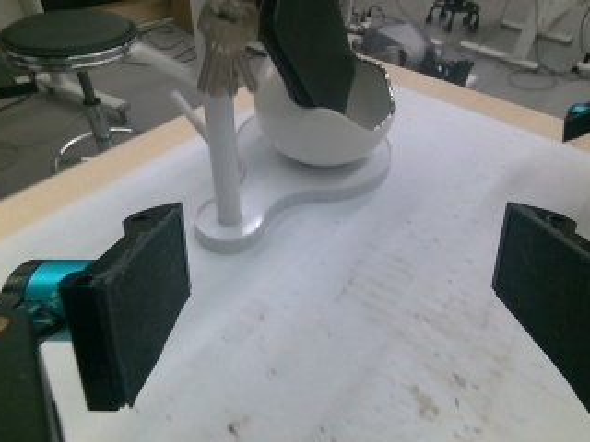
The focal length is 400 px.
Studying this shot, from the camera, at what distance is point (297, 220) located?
357 mm

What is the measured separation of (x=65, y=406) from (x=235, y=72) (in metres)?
0.218

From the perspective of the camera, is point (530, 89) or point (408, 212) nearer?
point (408, 212)

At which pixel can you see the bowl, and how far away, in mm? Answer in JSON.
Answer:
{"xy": [321, 129], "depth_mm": 336}

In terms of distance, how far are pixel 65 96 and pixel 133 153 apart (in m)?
1.600

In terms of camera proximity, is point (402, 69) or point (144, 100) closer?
point (402, 69)

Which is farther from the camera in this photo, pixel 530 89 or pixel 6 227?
pixel 530 89

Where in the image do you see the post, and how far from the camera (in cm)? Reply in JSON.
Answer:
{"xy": [224, 157], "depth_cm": 29.0}

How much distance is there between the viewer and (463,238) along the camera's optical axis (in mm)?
352

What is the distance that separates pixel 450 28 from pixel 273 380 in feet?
9.701

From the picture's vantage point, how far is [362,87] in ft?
1.341

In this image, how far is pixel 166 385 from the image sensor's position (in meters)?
0.245

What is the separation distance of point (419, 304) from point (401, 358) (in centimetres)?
4.9

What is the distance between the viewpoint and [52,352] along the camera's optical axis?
257mm

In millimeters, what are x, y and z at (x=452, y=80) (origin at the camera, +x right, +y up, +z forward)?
(720, 644, 1801)

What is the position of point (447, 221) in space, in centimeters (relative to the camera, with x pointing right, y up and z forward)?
(14.1, -0.1, 36.7)

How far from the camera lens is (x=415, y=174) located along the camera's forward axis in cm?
41.9

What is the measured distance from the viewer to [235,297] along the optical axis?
29.4 cm

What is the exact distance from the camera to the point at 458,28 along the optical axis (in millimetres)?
2675
